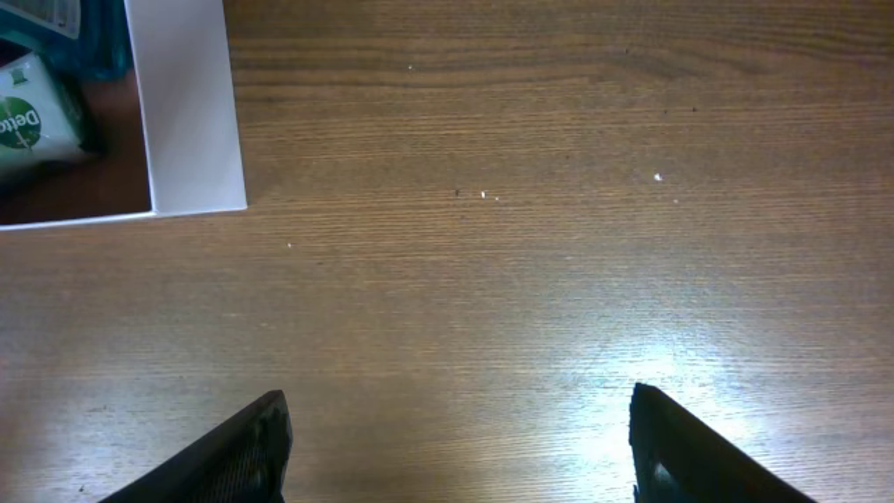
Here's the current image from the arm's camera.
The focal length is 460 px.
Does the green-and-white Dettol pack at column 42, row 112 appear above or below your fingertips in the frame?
The green-and-white Dettol pack at column 42, row 112 appears above the fingertips in the frame.

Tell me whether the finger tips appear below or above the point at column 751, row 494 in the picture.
In the picture, the finger tips are above the point at column 751, row 494.

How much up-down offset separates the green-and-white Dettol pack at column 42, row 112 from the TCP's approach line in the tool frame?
Offset is 3.8 cm up.

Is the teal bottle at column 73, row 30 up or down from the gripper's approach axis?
Go up.

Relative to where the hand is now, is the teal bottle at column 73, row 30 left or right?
Left, that's it.

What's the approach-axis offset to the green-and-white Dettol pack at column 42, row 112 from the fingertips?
Something like 17.8 cm.

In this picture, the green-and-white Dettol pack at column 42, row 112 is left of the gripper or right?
Hmm, left.

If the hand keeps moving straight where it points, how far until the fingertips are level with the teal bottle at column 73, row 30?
Estimated 18.0 cm.

